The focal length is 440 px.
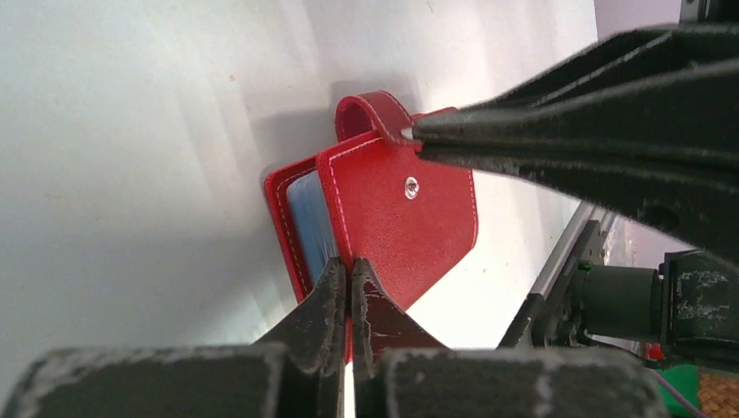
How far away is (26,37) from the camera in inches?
3.69

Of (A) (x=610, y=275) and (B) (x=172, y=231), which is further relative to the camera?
(A) (x=610, y=275)

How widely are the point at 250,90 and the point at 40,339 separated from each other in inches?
3.50

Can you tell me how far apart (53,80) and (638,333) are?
411 mm

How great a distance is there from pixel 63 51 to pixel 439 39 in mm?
180

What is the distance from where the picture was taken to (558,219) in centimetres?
39.5

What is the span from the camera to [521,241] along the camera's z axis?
32.4 centimetres

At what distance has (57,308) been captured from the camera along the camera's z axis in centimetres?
9.7

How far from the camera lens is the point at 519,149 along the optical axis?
13.2 cm

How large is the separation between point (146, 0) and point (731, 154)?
14.3 centimetres

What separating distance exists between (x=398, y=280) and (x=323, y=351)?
8.5 cm

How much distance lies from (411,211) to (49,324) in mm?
114

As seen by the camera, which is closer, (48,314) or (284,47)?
(48,314)

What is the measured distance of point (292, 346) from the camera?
77 mm

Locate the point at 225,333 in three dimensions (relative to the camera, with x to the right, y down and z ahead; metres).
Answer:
(-0.044, 0.038, 0.132)

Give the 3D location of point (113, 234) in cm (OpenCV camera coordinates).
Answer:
(-6.4, 0.6, 10.7)

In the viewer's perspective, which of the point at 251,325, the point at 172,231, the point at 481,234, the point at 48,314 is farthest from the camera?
the point at 481,234

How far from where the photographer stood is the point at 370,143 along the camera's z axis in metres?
0.148

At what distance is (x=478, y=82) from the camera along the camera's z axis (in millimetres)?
272

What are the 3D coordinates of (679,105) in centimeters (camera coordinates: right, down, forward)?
(6.8, -2.3, 9.8)

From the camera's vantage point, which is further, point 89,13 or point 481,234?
point 481,234

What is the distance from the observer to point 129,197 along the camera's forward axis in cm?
11.0

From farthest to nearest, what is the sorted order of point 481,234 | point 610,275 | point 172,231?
point 610,275
point 481,234
point 172,231
